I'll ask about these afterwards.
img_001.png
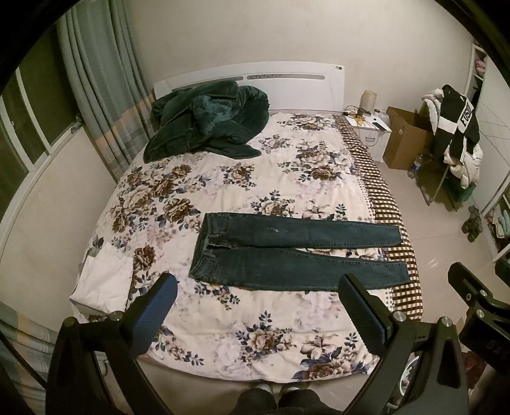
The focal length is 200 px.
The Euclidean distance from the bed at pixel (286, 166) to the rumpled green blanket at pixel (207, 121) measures 0.68 m.
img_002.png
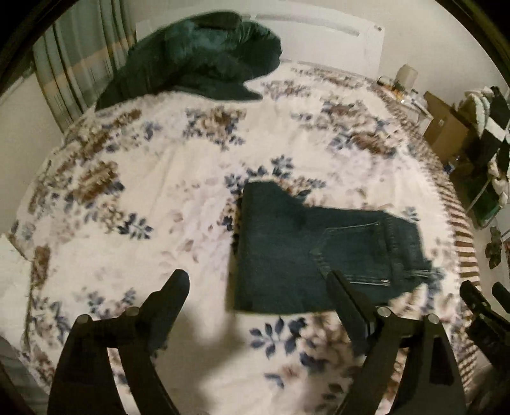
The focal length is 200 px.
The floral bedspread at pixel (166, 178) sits 0.48 m from the camera.
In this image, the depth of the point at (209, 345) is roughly 0.29 m.
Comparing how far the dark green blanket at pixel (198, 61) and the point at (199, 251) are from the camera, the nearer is the point at (199, 251).
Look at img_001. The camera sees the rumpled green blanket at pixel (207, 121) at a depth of 1.31 m.
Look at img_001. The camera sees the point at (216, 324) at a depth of 0.74 m.
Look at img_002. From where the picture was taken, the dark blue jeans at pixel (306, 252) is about 0.37 m away.
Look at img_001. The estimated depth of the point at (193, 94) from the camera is 1.45 m.
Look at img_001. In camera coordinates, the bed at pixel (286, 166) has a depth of 1.30 m.
